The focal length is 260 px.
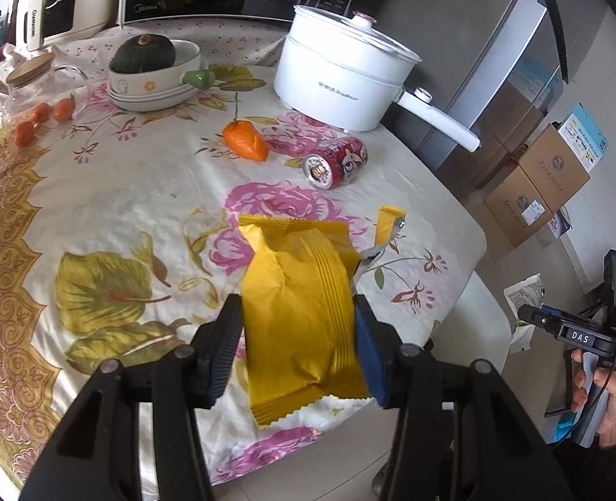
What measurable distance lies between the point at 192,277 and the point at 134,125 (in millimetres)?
251

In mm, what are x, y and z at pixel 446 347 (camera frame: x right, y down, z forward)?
(329, 232, 521)

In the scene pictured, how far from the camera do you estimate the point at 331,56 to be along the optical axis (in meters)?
0.29

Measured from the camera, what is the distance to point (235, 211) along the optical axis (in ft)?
0.85

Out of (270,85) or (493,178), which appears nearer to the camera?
(270,85)

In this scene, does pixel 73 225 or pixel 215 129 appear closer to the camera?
pixel 73 225

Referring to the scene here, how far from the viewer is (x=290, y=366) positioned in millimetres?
99

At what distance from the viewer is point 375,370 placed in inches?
3.05

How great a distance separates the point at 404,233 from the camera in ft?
1.07

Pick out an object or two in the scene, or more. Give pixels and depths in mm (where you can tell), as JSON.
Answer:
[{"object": "yellow wrapper", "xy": [303, 308], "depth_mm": 105}, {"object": "table", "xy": [108, 206], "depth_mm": 210}, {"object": "orange peel", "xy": [246, 139], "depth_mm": 288}, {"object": "torn yellow strip", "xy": [388, 228]}, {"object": "dark green squash", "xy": [144, 54], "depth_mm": 223}, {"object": "white pot", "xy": [341, 84], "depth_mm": 323}]

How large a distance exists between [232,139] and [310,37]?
198mm

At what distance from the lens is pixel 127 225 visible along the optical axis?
0.691 ft

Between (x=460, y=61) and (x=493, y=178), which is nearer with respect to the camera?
(x=460, y=61)

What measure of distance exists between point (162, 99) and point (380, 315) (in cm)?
38.8

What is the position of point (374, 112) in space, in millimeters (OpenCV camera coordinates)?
(113, -228, 382)

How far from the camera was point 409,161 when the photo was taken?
43.8cm

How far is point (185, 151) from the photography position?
0.916 ft

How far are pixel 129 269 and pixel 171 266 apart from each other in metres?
0.04
